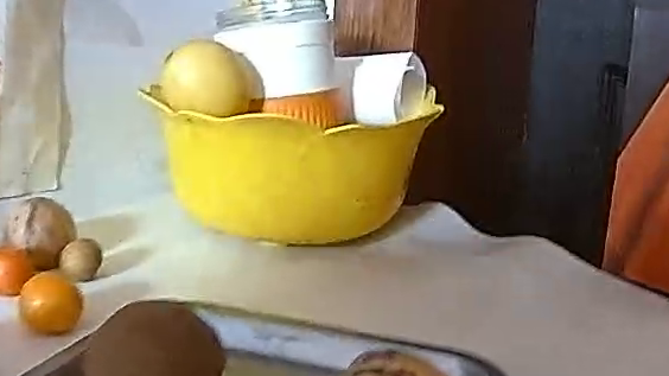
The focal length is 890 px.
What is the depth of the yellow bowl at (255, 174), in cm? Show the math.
Physical span ~ 16.7 cm
Edge pixels: (169, 165), (411, 168)
Span in the image = sqrt((411 - 169)**2 + (168 - 165)**2) = 242 px
Depth = focal length * physical span / span in the image = 890 * 16.7 / 242 = 61.4 cm
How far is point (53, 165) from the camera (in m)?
0.643
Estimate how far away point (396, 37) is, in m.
0.680
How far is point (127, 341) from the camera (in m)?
0.389
